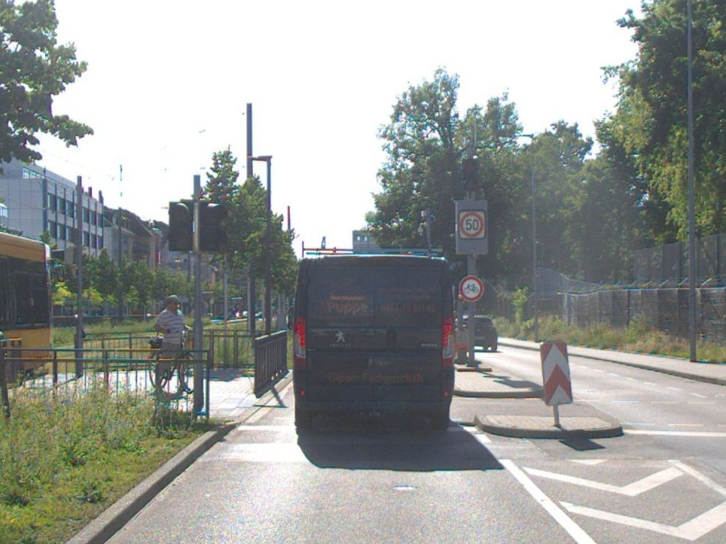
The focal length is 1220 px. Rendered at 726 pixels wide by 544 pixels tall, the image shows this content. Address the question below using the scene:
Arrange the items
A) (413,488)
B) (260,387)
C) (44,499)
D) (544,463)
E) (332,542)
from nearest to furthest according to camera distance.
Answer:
(332,542) → (44,499) → (413,488) → (544,463) → (260,387)

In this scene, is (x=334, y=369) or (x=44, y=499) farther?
(x=334, y=369)

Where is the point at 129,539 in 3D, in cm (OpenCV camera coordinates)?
(-154, 169, 799)

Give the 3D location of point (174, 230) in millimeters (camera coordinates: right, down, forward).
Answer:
(-2928, -606, 18987)

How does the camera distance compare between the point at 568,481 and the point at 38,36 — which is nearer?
the point at 568,481

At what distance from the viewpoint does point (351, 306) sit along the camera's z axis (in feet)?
47.8

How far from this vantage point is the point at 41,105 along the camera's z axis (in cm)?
1441

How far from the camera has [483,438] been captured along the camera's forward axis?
48.0 feet

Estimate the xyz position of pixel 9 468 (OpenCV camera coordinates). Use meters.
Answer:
(-2.87, 1.52, 9.88)

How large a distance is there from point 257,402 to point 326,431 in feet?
14.6

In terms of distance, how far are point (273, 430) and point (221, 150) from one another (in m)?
20.3

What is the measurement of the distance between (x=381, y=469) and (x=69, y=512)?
12.8 ft

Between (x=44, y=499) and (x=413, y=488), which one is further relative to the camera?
(x=413, y=488)

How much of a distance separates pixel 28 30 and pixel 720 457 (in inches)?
350

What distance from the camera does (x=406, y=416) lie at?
15.1m

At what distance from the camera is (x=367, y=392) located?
14.6 metres

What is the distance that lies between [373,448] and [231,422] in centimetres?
258

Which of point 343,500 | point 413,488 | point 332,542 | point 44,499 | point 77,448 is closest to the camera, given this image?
point 332,542

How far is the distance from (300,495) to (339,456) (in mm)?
2836

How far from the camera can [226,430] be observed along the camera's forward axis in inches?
579

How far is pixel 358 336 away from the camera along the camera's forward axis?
47.9 ft

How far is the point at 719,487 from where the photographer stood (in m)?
10.7

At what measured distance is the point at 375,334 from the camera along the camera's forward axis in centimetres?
1458
